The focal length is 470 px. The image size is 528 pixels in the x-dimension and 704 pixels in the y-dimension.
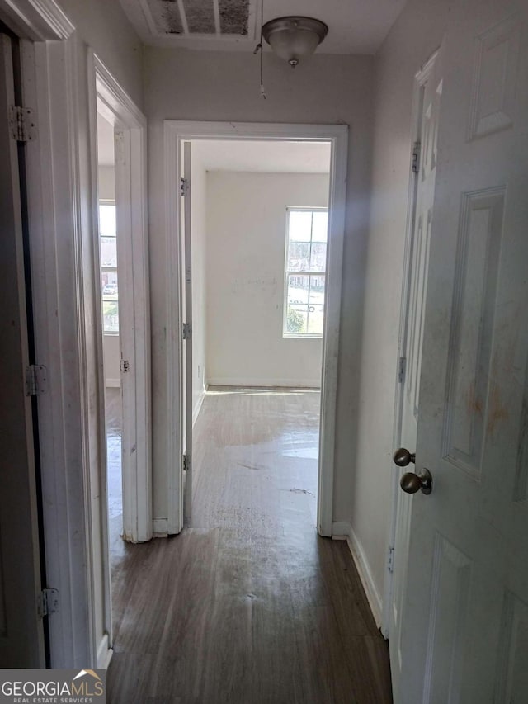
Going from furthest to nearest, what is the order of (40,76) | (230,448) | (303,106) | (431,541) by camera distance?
(230,448) > (303,106) > (40,76) > (431,541)

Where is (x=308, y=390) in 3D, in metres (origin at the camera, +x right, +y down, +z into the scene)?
(0.54, 0.48, 5.79)

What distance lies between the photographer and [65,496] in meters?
1.52

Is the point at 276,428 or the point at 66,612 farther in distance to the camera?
the point at 276,428

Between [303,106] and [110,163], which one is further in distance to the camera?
[110,163]

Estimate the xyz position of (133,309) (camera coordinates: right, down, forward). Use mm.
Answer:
(-646, -212, 2332)

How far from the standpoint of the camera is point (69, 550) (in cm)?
155

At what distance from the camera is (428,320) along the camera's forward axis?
3.62 feet

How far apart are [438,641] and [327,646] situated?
0.92 metres

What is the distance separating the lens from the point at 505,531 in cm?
85

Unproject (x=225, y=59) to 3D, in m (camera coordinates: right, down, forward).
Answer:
(-0.18, -1.39, 2.24)

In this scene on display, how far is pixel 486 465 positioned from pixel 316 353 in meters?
4.97

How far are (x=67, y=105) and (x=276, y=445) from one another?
10.1 ft

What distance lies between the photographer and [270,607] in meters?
2.06

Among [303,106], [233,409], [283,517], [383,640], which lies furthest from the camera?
[233,409]

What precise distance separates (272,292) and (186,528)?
359 cm

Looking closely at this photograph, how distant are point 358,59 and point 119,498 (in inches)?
110

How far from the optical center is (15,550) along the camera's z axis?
4.89 feet

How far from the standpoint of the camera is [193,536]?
259cm

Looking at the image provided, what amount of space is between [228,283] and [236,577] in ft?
13.0

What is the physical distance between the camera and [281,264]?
571cm

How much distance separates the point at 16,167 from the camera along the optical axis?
1336 mm

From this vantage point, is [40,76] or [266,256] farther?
[266,256]
